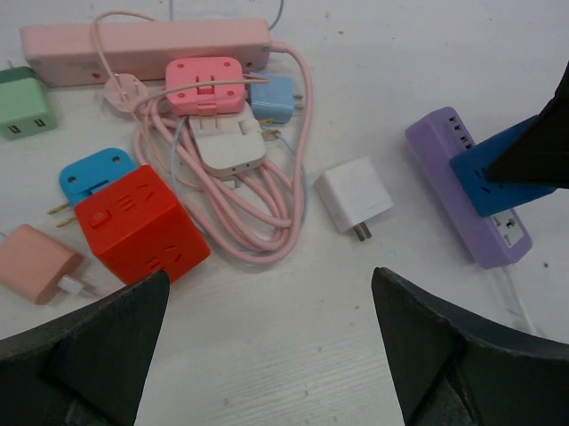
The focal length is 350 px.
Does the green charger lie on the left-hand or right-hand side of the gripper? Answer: Hmm, left.
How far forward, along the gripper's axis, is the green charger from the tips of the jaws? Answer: 6.2 inches or so.
